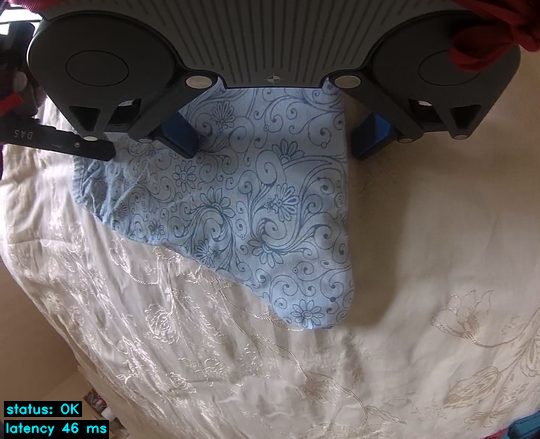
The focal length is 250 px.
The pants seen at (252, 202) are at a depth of 14.1cm.
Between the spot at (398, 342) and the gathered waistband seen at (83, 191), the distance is 29.7cm.
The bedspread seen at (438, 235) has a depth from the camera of 12.0cm.
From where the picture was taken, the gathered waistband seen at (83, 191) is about 19.2cm away.
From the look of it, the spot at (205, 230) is 16.4cm from the camera.
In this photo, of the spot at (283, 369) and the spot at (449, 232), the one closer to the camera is the spot at (449, 232).
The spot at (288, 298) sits 14.3cm from the camera.
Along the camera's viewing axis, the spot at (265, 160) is 13.0cm out.
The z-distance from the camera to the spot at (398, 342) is 14.7cm.
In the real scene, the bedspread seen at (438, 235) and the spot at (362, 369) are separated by 12.2cm, point to point.
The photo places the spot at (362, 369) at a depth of 16.3cm.
